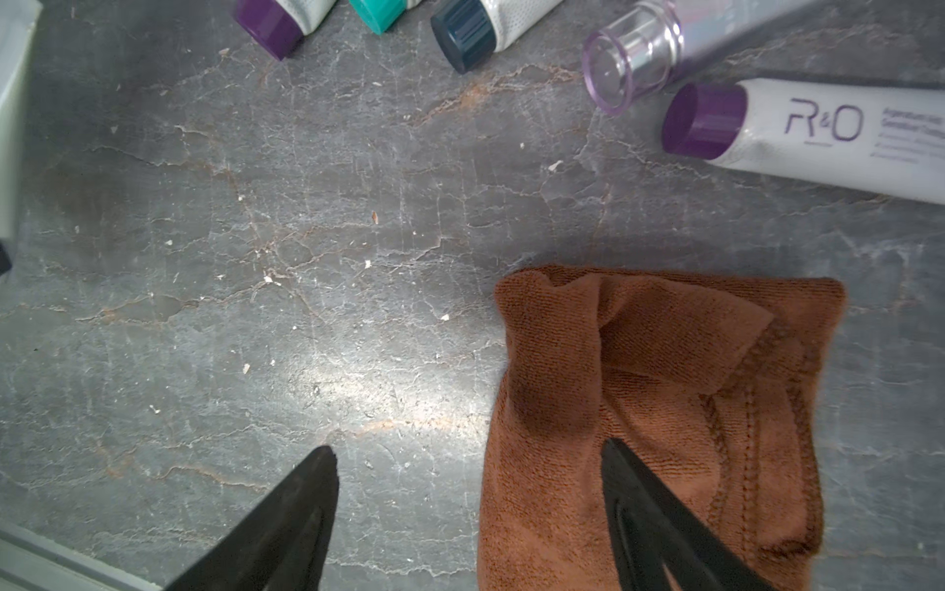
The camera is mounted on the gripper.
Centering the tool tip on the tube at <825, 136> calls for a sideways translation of 14.1 cm to the right.
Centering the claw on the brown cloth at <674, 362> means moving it 8.0 cm to the right and 0.7 cm up.
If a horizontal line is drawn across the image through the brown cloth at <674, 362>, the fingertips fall below it.
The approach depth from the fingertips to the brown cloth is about 4.1 cm.
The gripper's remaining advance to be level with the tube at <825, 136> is 8.0 cm.
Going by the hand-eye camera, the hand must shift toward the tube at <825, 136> up.
